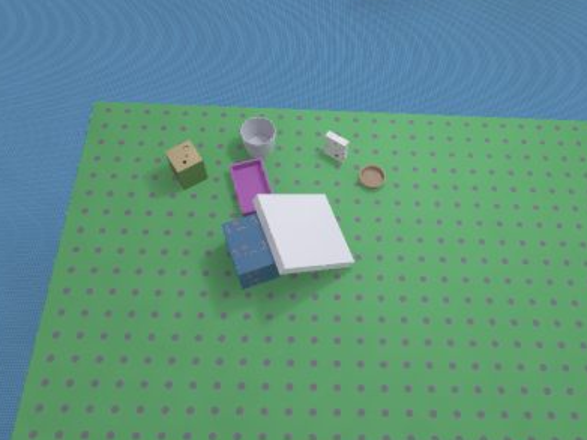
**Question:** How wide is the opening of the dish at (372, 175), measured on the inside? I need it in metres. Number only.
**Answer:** 0.052

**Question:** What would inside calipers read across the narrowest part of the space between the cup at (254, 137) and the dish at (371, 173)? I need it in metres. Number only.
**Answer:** 0.199

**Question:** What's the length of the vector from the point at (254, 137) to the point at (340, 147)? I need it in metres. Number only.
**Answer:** 0.204

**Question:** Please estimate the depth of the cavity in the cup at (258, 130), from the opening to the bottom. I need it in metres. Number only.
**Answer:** 0.058

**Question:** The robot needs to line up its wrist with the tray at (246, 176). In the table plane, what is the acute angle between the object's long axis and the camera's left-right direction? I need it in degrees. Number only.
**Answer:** 74

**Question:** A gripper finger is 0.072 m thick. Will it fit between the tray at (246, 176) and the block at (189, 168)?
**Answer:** no

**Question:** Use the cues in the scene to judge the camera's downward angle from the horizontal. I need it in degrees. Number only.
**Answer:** 62

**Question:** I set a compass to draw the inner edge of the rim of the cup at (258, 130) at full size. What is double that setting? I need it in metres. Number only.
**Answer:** 0.072

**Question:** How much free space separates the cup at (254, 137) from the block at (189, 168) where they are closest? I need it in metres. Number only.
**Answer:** 0.100

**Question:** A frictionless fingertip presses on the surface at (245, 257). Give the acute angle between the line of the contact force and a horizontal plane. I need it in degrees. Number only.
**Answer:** 90

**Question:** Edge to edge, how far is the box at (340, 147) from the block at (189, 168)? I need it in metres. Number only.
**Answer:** 0.264

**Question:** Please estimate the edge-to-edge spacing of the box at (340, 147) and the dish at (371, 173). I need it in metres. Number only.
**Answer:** 0.046

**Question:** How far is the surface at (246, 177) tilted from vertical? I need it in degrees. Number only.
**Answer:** 90

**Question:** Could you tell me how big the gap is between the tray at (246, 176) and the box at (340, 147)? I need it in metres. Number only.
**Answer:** 0.142

